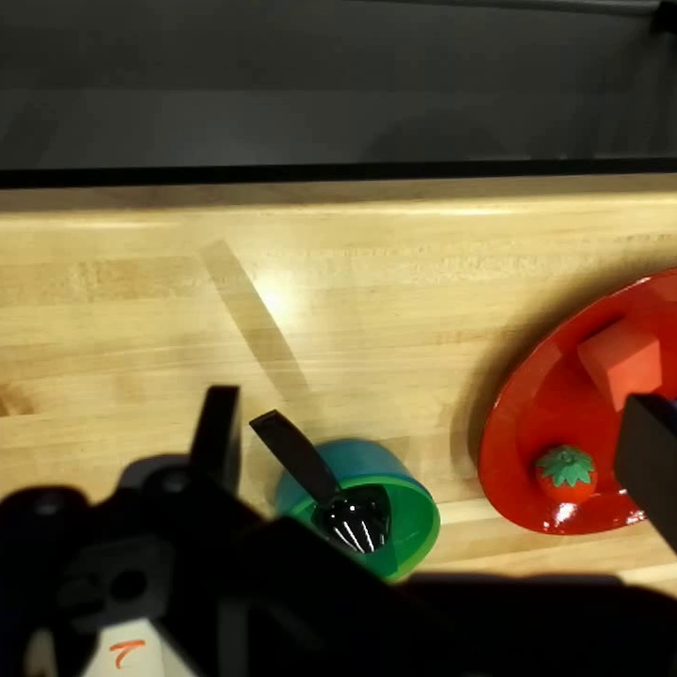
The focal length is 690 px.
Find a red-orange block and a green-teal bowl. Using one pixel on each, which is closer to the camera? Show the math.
Red-orange block: pixel (624, 362), depth: about 44.0 cm
Green-teal bowl: pixel (414, 523), depth: about 50.2 cm
Compare the depths: 44.0 < 50.2
Answer: red-orange block
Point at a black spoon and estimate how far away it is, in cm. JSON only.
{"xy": [294, 456], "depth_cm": 38.4}
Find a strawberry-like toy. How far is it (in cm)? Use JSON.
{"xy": [566, 474], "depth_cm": 52.9}
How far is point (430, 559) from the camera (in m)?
0.60
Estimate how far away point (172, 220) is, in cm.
37.6
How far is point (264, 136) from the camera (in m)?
1.46
